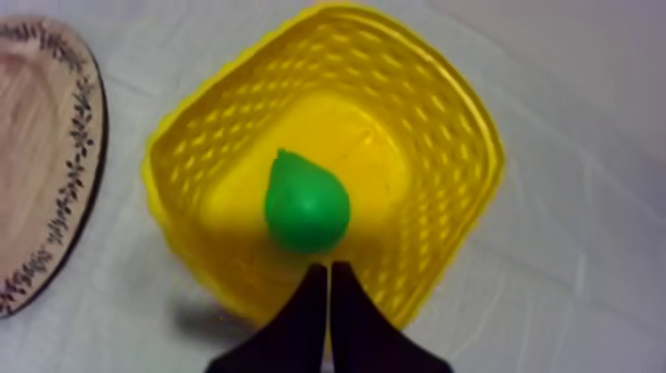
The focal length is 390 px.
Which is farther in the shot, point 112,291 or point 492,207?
point 492,207

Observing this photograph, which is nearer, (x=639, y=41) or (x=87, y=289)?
(x=87, y=289)

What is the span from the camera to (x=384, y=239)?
1.006 ft

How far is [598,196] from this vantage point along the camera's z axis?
1.335ft

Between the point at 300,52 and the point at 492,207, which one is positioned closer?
the point at 300,52

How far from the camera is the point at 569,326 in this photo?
351 millimetres

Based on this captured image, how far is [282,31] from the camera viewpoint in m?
0.224

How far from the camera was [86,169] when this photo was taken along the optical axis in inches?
10.03

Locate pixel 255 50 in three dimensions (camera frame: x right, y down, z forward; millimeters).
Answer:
(-53, -82, 216)

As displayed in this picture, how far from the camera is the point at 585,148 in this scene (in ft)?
1.374

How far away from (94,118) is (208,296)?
0.173 meters

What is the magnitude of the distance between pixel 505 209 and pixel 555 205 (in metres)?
0.076

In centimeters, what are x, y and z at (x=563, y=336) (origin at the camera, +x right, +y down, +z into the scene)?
(23.7, 16.1, 34.6)

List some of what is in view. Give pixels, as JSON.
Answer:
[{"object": "pear", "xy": [305, 203]}]

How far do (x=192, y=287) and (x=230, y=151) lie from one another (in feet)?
0.356

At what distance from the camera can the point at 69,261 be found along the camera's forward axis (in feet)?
0.806

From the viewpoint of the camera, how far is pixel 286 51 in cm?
26.0

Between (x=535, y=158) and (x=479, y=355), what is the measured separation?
0.221 meters
